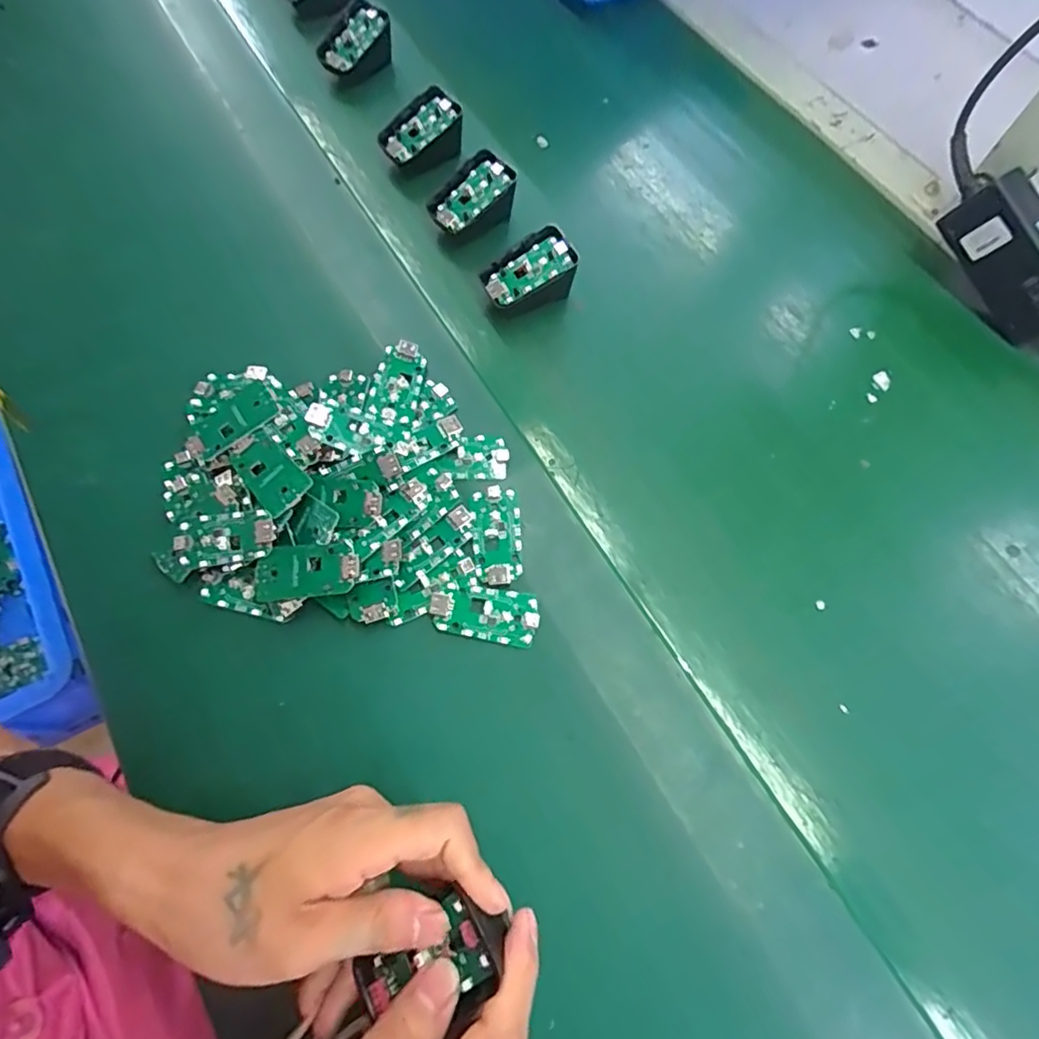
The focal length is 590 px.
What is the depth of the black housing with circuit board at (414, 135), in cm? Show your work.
Opposite edges: (394, 164), (460, 104)
Real size ≈ 7.4 cm
Apparent size = sqrt((460 - 394)^2 + (164 - 104)^2) = 89 px
Depth = focal length * real size / apparent size = 590 * 7.4 / 89 = 49.1 cm
